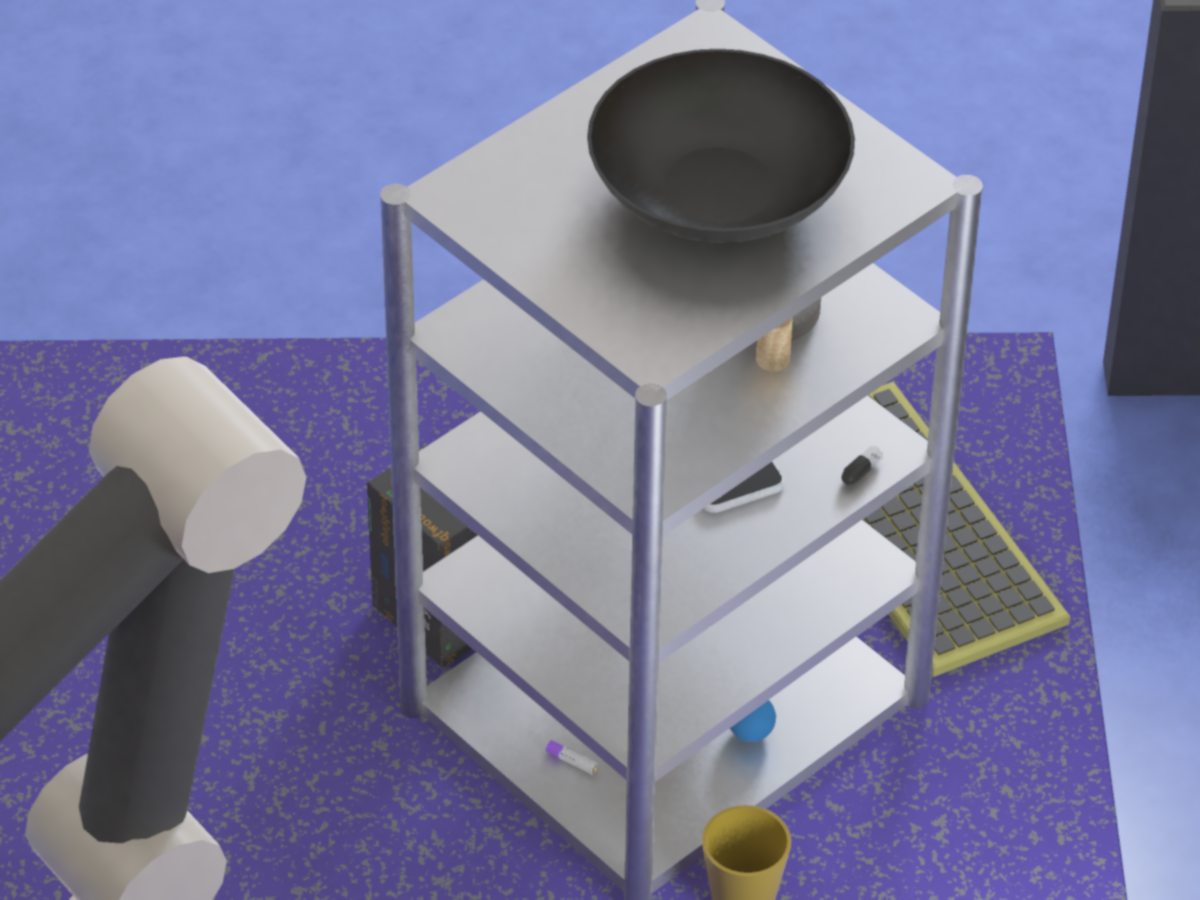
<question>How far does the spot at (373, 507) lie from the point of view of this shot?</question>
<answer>342 cm, roughly.</answer>
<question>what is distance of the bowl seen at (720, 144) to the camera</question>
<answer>It's 305 cm away.</answer>
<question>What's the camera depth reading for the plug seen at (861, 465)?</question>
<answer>321 cm.</answer>
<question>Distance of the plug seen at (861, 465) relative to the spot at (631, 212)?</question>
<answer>About 35 cm, straight-line.</answer>
